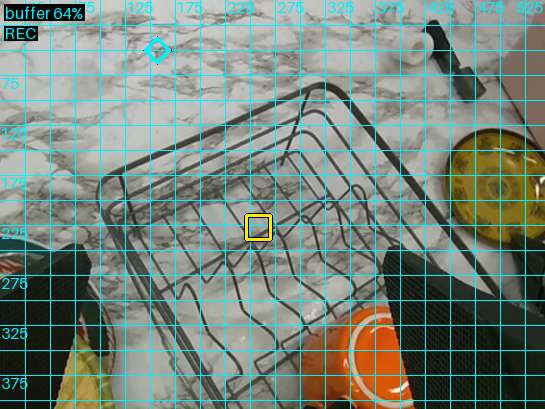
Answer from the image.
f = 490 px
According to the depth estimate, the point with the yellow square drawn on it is 511 mm from the camera.
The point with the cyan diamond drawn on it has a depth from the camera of 569 mm.
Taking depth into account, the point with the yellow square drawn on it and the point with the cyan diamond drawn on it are 243 mm apart.
